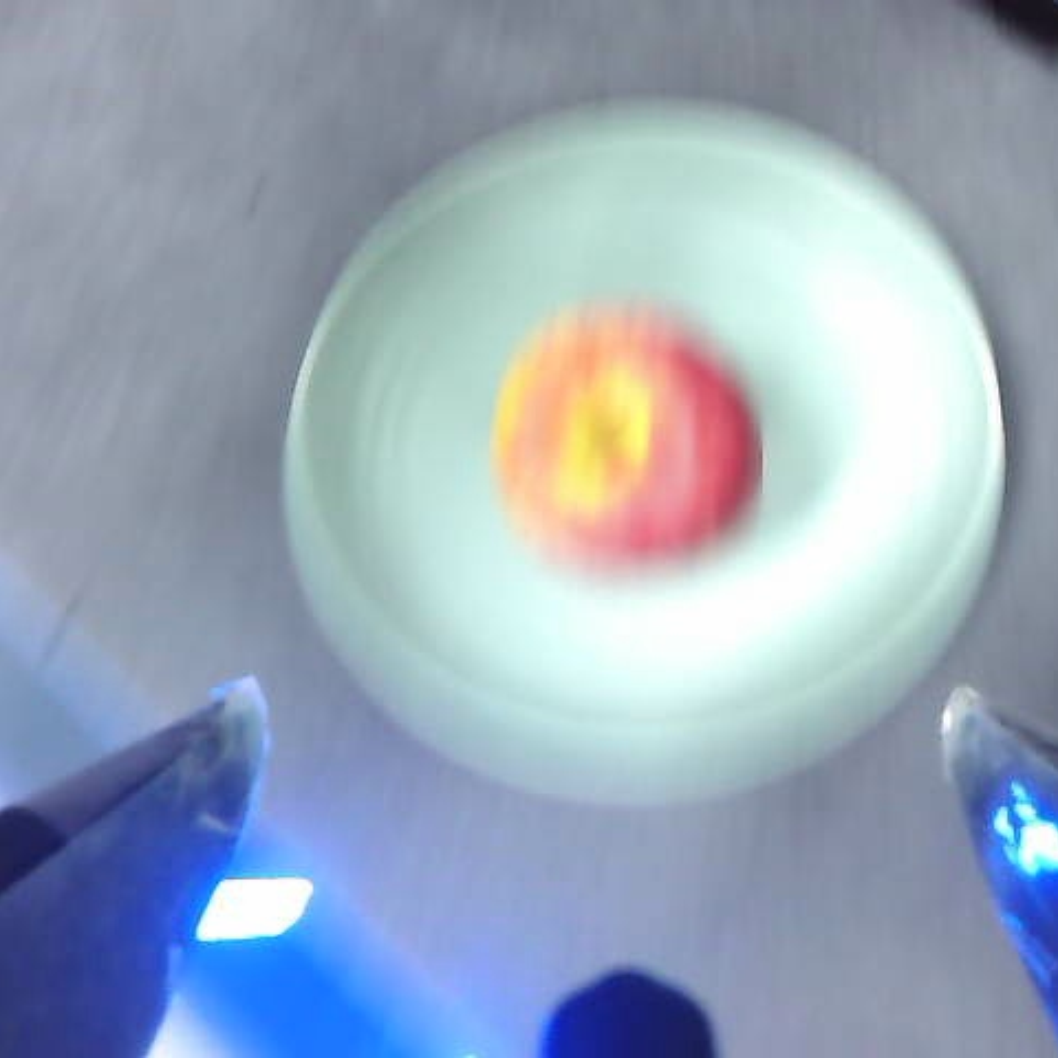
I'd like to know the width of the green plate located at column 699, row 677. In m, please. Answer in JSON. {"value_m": 0.217}
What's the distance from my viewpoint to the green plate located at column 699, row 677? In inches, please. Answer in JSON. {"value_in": 11.4}
